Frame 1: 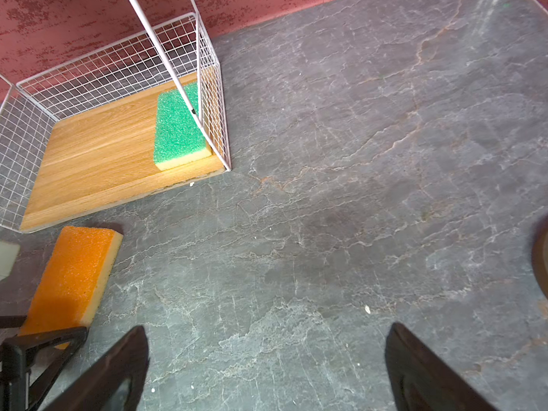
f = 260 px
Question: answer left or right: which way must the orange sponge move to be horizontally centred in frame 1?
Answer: right

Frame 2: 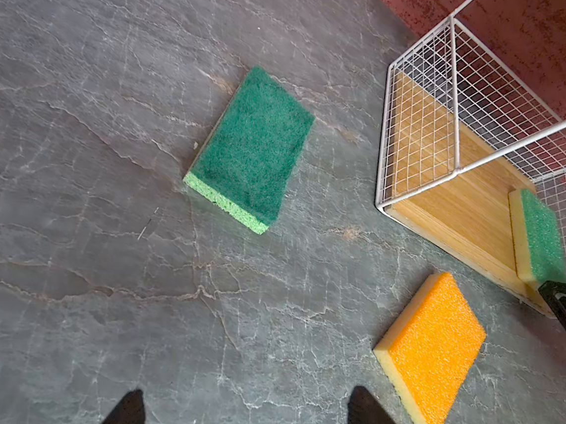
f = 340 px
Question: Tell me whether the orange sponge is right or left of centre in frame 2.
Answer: right

